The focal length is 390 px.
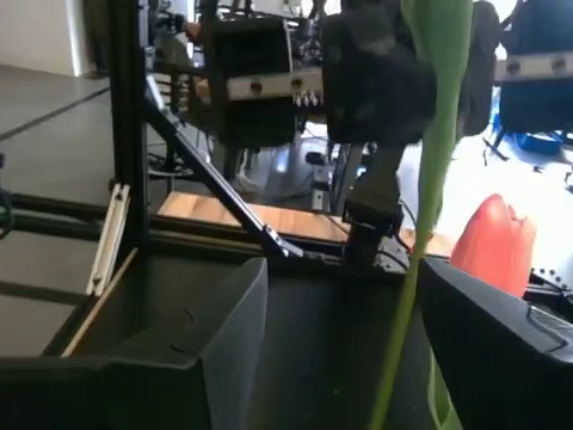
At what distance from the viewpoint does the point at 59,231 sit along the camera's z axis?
60.5 centimetres

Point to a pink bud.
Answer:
(494,244)

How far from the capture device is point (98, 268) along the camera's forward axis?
52.8 centimetres

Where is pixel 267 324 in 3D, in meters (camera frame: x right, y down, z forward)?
(-0.023, 0.143, 0.512)

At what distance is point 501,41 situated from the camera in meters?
0.168

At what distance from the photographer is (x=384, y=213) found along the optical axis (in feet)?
1.825

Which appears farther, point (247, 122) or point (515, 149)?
point (515, 149)

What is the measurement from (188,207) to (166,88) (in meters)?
1.035

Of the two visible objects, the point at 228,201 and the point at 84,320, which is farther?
the point at 228,201

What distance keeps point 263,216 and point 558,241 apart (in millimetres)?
2649

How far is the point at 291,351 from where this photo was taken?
1.569 feet

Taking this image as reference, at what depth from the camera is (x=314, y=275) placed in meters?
0.612

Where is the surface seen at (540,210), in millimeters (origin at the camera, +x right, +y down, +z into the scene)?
(2020, -33, 2917)

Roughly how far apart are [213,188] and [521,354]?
521mm

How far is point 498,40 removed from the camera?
0.526 ft

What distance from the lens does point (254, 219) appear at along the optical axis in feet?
1.921

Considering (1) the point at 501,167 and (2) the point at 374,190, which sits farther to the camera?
(1) the point at 501,167

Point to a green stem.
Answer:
(425, 215)

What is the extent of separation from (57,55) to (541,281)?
452.4cm
